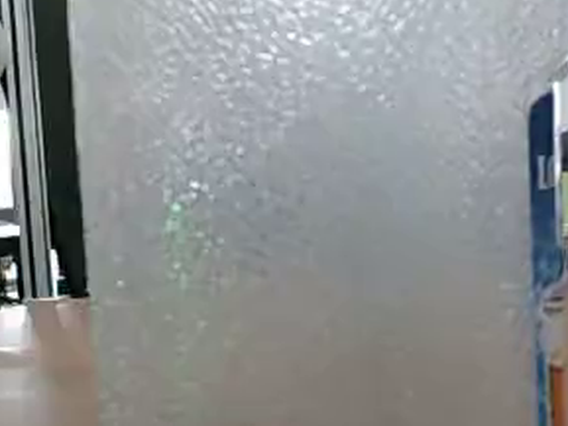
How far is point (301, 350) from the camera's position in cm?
10.7

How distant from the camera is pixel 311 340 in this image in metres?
0.11

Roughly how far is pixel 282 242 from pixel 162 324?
2.2 cm

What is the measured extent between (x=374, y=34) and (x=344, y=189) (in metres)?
0.02

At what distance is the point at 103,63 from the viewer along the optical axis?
11.5 centimetres

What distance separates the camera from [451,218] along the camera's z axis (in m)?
0.10

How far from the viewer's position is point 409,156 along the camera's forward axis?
105 mm

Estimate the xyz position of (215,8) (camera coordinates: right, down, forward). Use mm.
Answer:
(-9, -28, 108)

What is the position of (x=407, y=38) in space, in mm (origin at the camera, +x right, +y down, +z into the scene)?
(17, -24, 105)

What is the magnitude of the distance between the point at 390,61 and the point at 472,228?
1.03 inches

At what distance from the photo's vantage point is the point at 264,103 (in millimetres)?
107

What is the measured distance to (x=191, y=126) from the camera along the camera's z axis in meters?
0.11

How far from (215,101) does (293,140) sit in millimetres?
12

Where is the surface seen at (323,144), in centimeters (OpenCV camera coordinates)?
(0.6, -0.9, 10.6)

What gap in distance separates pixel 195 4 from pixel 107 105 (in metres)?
0.02

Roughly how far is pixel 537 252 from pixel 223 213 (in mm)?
46

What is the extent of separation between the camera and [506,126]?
10.7cm

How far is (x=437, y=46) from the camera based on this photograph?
0.345 ft
